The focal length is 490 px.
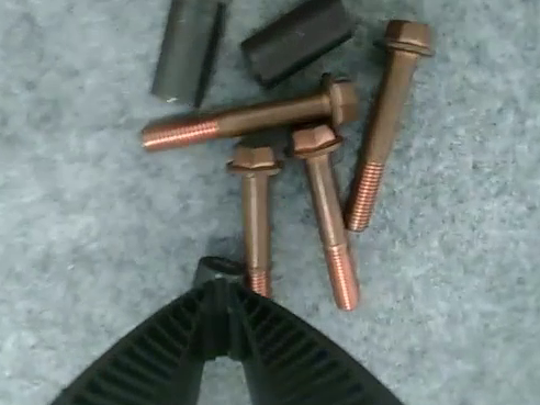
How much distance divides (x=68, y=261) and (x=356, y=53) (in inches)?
5.12

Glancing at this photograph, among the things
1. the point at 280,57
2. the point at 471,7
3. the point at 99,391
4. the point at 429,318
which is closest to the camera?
the point at 99,391

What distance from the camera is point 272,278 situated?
0.639ft

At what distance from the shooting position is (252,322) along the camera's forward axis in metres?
0.113

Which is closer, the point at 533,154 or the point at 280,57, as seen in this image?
the point at 280,57

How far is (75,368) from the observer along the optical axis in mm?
193

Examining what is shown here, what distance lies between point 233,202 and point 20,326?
0.094 m

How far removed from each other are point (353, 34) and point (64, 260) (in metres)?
0.134

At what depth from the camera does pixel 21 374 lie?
19.1cm

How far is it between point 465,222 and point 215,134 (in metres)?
0.105

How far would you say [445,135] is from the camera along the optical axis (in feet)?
0.623

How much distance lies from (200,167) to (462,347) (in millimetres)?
134

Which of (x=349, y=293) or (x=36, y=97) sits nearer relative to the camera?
(x=36, y=97)

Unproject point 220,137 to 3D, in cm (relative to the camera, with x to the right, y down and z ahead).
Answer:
(-1.7, -2.3, 17.2)

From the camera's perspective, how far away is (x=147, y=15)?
168 millimetres

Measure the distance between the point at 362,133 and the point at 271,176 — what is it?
0.037m

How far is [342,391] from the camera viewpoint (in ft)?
0.293

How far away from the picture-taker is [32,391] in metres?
0.193

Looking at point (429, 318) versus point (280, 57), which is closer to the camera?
point (280, 57)

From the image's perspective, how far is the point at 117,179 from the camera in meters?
0.179

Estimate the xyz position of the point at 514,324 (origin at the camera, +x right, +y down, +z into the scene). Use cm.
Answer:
(10.3, 5.1, 21.2)

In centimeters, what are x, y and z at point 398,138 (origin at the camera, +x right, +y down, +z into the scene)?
(4.8, -2.4, 18.8)

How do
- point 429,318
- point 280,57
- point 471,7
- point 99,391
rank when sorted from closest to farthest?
point 99,391
point 280,57
point 471,7
point 429,318
